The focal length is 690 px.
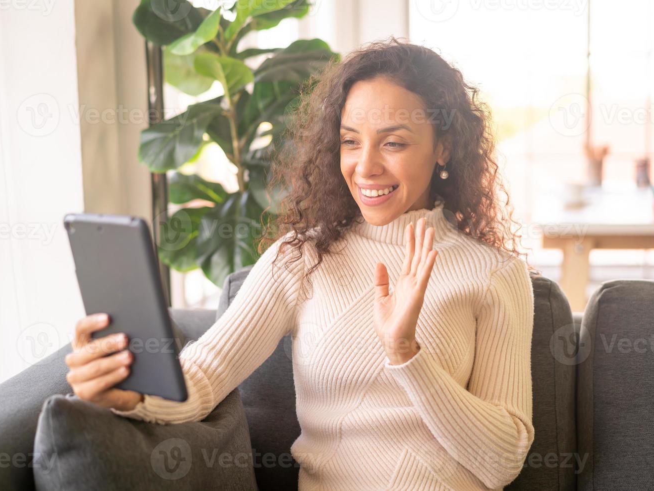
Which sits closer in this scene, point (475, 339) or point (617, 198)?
point (475, 339)

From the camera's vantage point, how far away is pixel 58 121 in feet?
6.98

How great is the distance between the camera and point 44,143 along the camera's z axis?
2132 millimetres

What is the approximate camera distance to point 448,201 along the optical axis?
160 cm

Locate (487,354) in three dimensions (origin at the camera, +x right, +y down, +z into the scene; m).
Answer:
(0.33, 0.22, 1.40)

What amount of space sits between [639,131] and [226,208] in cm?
408

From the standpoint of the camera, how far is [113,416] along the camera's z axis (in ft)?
3.49

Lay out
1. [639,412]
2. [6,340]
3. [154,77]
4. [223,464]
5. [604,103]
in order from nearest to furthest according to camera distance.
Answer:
1. [223,464]
2. [639,412]
3. [6,340]
4. [154,77]
5. [604,103]

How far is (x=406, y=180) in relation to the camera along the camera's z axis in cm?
142

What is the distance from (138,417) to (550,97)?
4.63 m

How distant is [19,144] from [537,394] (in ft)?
5.37

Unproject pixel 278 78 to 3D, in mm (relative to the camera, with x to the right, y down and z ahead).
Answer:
(-157, -542, 2245)

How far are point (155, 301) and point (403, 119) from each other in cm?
68

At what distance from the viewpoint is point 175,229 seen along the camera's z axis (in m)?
2.40

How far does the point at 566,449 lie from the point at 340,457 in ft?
1.85

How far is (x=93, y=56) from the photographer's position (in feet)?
7.34

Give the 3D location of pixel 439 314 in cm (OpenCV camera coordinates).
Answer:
(23, 14, 141)

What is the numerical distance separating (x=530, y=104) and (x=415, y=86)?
4.05 metres

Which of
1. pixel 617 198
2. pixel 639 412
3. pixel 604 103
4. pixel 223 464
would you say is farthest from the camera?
pixel 604 103

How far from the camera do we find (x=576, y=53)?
5044mm

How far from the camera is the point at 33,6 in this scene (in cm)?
205

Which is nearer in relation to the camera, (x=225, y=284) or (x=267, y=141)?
(x=225, y=284)

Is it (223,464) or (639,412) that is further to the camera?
(639,412)
